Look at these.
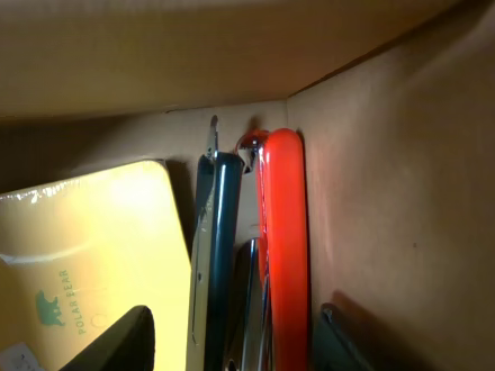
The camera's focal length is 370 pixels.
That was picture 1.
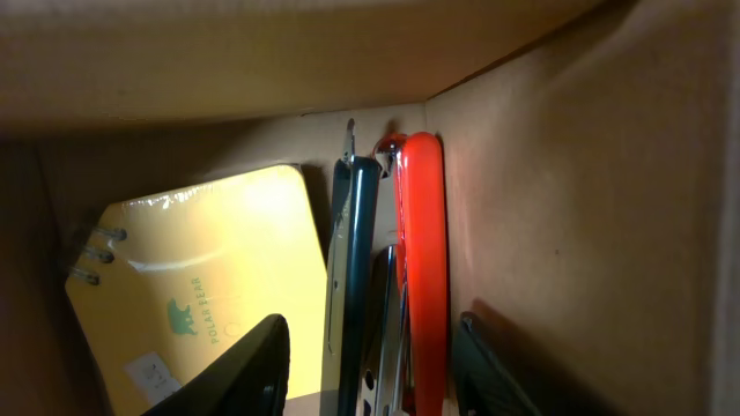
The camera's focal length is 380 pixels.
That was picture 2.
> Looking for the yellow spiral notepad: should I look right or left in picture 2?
Left
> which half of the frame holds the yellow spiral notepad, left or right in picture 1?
Left
